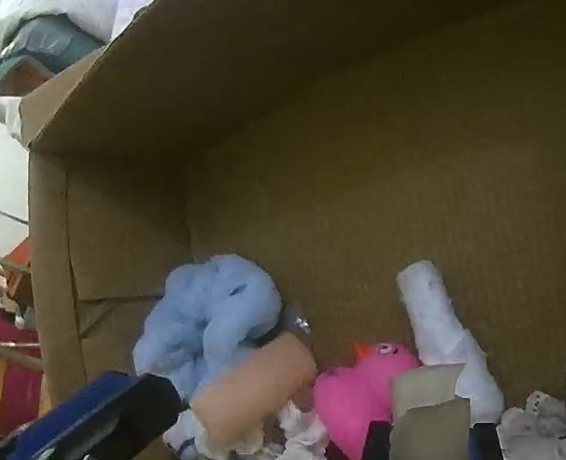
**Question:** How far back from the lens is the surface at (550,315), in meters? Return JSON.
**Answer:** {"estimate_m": 0.163}

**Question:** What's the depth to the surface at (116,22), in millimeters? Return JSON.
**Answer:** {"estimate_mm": 575}

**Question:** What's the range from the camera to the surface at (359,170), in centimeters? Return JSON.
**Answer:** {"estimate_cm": 22.7}

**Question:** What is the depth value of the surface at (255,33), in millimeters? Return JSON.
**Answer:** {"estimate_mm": 194}

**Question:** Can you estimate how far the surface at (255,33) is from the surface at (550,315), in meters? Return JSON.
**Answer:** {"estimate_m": 0.150}

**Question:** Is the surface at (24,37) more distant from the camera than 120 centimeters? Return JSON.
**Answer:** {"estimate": false}

